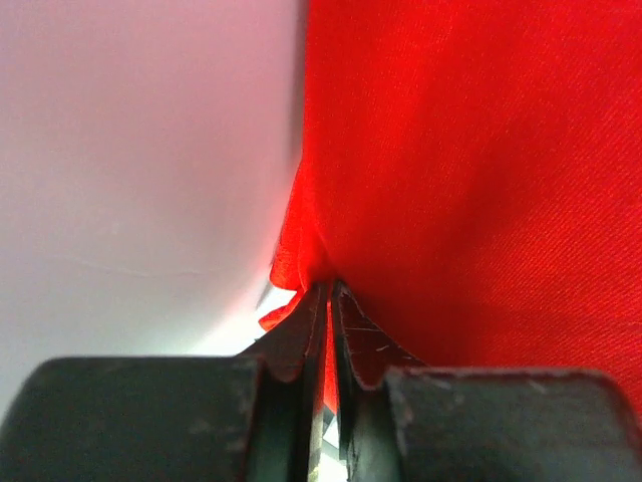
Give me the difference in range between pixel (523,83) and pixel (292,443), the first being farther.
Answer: About 0.036 m.
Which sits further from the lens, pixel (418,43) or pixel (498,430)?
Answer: It's pixel (418,43).
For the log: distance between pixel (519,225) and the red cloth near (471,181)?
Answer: 0.017 m or so.
